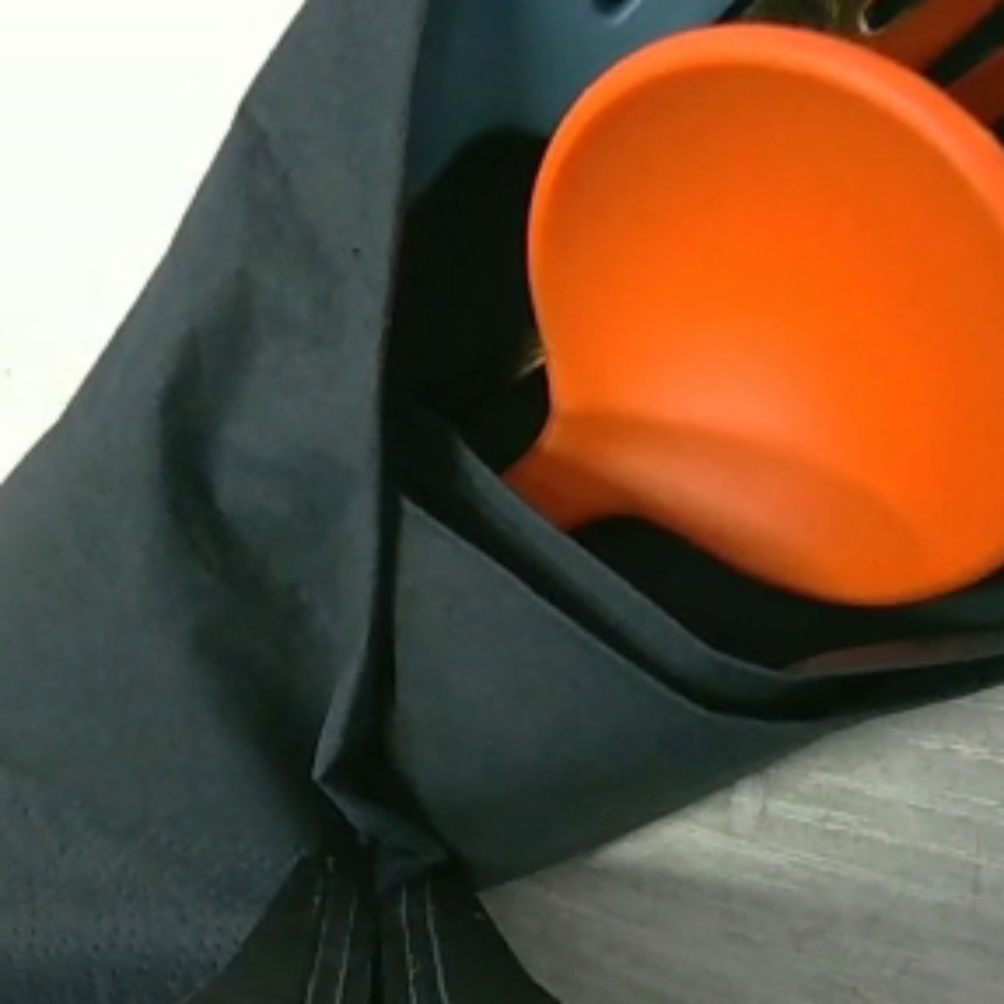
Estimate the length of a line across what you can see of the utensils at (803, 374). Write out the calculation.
True size ≈ 3.6 cm
Opposite edges: (782, 588), (837, 38)
Size in the image = √((837 − 782)² + (588 − 38)²) = 553 px
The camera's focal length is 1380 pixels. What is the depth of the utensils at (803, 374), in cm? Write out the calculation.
Distance = focal length × true size / size in the image = 1380 × 3.6 / 553 = 9.0 cm
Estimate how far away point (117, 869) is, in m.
0.159
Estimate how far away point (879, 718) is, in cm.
10.9
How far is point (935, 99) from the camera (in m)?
0.076
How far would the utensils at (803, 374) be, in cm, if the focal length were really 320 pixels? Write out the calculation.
Distance = focal length × true size / size in the image = 320 × 3.6 / 553 = 2.1 cm
